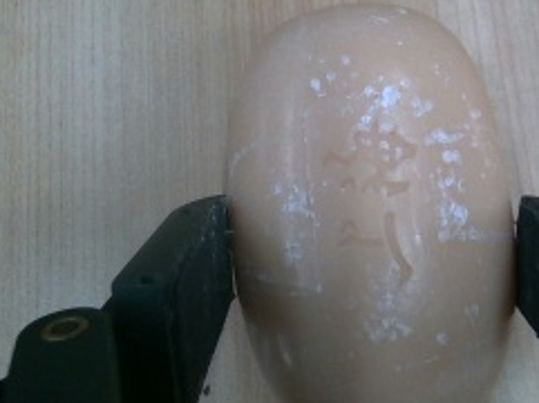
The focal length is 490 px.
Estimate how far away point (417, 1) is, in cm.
12.0
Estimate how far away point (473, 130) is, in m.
0.082
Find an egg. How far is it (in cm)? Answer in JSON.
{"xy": [370, 186], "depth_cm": 7.8}
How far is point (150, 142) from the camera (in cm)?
11.8
